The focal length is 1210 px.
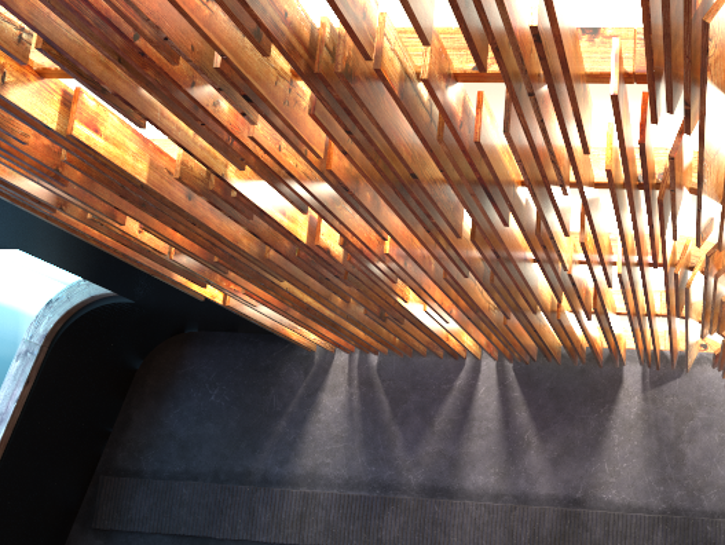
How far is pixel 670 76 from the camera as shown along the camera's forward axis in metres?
3.70

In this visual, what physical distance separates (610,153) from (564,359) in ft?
18.9

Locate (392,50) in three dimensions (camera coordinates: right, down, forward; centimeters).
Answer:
(10, -75, 405)

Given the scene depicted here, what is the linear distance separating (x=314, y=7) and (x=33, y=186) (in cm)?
184

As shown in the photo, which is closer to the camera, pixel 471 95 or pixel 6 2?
pixel 6 2

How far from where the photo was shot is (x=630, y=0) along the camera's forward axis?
4.65 m

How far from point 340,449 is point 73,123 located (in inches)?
242

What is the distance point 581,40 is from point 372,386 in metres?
6.76

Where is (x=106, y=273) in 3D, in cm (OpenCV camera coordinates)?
(-176, -1, 862)

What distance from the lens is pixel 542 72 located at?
4.16m

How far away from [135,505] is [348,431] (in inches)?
78.3

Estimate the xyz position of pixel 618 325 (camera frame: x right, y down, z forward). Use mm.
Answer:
(1900, 396, 8885)

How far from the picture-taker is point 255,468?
1081 cm

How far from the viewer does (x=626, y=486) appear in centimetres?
997

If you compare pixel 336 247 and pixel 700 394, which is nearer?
pixel 336 247

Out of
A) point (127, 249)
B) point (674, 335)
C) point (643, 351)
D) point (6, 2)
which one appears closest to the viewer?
point (6, 2)

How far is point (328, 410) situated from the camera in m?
10.8

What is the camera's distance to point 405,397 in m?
10.6

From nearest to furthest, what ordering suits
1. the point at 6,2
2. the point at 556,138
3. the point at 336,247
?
the point at 6,2 < the point at 556,138 < the point at 336,247

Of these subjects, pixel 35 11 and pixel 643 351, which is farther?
pixel 643 351

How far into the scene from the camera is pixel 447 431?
10.4 metres

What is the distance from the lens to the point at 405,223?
5.86 metres

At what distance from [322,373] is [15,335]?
9.71 ft
